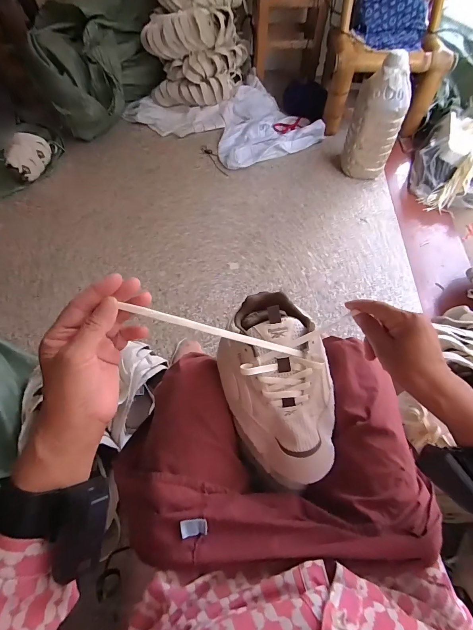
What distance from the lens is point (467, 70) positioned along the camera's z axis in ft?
4.410

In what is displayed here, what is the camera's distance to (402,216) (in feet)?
3.998

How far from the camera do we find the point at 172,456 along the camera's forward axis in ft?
1.215

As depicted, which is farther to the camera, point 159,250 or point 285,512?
point 159,250

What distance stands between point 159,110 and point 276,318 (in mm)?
1628

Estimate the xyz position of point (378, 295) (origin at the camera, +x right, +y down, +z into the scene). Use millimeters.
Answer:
(486, -66, 1016)

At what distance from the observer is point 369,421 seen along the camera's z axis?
0.378 meters

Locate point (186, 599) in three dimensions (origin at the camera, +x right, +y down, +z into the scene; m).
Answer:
(-0.051, 0.288, 0.301)

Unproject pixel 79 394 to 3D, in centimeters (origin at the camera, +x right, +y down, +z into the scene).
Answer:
(-12.9, 6.5, 24.4)

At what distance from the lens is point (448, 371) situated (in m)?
0.312

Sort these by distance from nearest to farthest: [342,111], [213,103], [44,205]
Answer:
[44,205] < [342,111] < [213,103]

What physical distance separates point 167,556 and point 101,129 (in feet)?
5.363

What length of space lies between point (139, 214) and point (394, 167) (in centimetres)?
118.4

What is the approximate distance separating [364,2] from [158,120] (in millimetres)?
1049

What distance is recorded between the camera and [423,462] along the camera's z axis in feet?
1.017

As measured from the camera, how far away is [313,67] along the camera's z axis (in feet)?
5.121

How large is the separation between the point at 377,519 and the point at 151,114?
5.993ft

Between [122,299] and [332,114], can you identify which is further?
[332,114]

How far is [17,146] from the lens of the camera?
1204mm

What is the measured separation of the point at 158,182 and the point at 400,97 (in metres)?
0.976

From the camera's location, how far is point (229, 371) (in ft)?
1.312

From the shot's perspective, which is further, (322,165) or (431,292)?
(322,165)

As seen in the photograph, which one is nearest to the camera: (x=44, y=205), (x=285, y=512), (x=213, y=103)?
(x=285, y=512)
